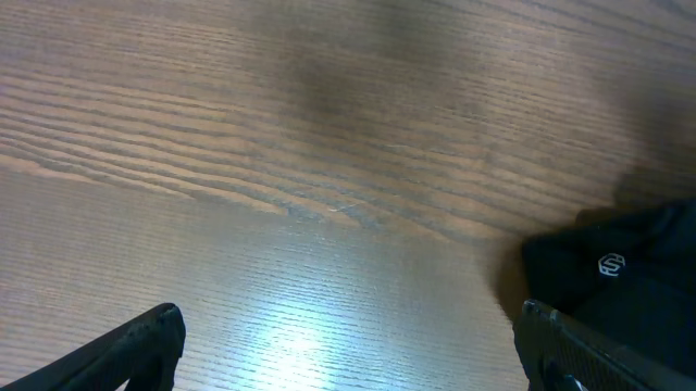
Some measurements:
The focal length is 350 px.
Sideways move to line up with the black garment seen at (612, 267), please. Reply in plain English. Around 20.5 centimeters to the right.
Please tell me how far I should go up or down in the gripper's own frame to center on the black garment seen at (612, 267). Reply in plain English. Move the gripper 9.8 centimeters down.
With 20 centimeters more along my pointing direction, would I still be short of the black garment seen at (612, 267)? No.
